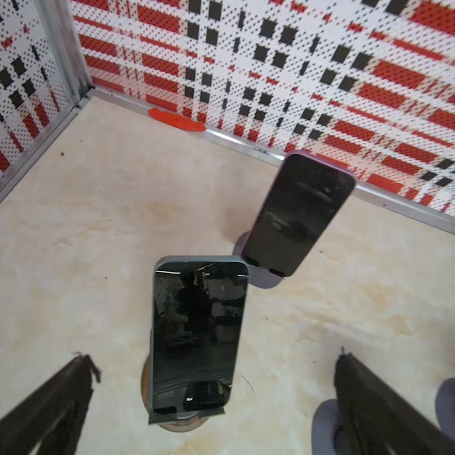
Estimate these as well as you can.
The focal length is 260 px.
if the hand moves 40 cm straight ahead, does it still fall short of the phone stand located at (262, 278)
No
Can you see if the phone stand located at (262, 278) is left of the fingertips?
No
